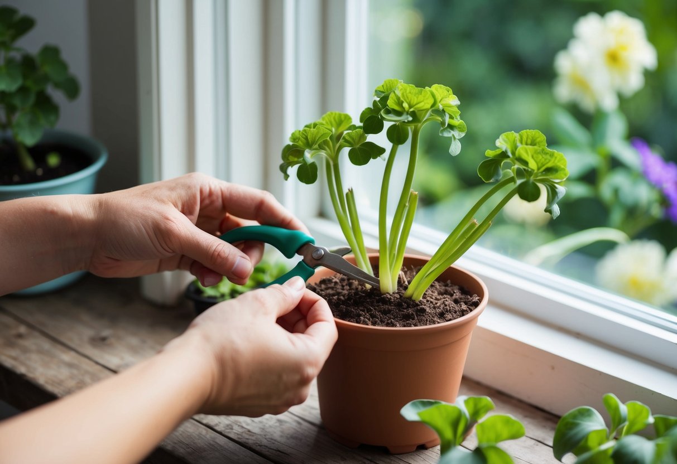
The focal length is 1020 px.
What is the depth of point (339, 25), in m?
0.97
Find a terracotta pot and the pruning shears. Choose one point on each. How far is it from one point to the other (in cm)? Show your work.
Terracotta pot: at (394, 372), depth ≈ 72.7 cm
Pruning shears: at (299, 248), depth ≈ 79.3 cm
Gap across the image ≈ 11.2 cm
Depth gap = 79.3 - 72.7 = 6.6 cm
Distance = √(gap across the image² + depth gap²) = √(11.2² + 6.6²) = 13.0 cm
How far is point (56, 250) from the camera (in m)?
0.81
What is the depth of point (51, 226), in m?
0.80
